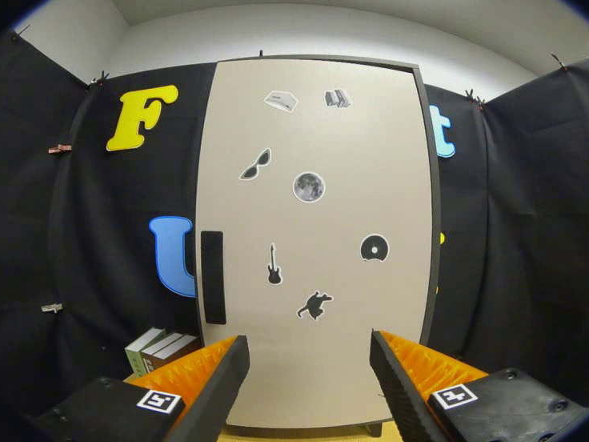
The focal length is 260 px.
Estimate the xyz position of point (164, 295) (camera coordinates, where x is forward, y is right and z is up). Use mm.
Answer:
(884, -504, -323)

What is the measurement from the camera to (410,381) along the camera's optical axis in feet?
0.281

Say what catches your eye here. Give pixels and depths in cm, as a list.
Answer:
- dark vertical handle [212, 278]: 35.4 cm
- tall cabinet [314, 242]: 37.0 cm
- cabinet door [342, 347]: 35.9 cm

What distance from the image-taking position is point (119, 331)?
0.818 meters

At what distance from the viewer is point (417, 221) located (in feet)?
1.263

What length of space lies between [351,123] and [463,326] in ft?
3.811

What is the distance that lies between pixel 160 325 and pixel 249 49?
1.504 meters

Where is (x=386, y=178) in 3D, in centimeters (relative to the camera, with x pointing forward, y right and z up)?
(38.5, 14.1, 7.7)

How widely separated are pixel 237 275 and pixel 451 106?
1266 mm

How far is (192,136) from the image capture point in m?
0.931

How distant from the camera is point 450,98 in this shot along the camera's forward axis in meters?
0.985

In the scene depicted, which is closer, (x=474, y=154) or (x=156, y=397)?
(x=156, y=397)

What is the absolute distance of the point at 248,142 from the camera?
1.222 feet

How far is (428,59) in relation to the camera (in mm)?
1178

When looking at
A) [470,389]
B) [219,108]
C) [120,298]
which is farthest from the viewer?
[120,298]

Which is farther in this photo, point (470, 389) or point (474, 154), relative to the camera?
point (474, 154)

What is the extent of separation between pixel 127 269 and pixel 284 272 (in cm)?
83.5

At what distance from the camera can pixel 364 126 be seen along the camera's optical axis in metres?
0.388
